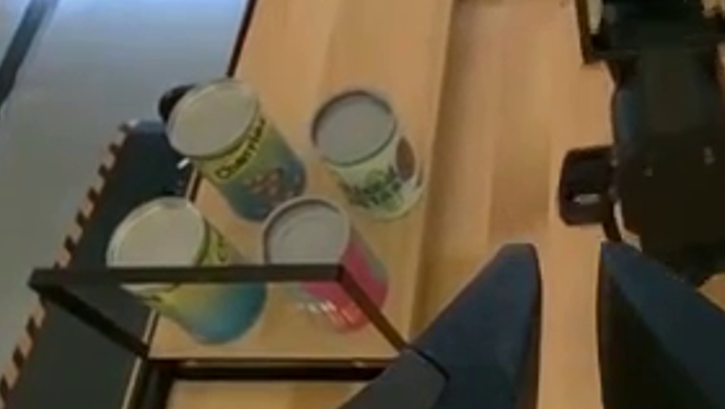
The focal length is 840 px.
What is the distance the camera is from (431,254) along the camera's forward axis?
0.67 meters

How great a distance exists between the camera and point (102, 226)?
6.318ft

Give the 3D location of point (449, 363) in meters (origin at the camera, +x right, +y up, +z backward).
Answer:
(0.008, -0.013, -0.072)

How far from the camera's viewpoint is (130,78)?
7.151ft

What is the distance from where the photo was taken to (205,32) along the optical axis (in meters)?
2.18

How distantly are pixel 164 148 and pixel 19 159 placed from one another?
396mm

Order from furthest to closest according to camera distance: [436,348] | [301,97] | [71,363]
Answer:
[71,363], [301,97], [436,348]

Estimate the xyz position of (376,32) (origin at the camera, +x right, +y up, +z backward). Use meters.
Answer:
(0.015, 0.155, -0.750)

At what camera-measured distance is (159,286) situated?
54.7cm

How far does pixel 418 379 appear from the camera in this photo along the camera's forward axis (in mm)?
70

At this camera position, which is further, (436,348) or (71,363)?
(71,363)

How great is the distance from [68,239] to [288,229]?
148.1 centimetres

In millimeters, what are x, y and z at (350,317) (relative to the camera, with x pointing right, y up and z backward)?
(-5, -76, -589)

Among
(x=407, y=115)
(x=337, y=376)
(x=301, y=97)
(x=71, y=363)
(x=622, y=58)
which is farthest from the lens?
(x=71, y=363)

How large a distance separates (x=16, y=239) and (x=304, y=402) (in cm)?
155.0

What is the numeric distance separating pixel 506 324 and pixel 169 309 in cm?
53.0

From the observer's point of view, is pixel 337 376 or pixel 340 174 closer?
pixel 340 174

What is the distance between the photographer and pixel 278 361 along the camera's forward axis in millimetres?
632

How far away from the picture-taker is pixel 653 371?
0.251ft

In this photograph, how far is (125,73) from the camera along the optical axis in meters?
2.19

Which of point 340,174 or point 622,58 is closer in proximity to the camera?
point 622,58

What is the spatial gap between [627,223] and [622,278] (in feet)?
1.07

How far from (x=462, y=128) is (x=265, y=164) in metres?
0.18
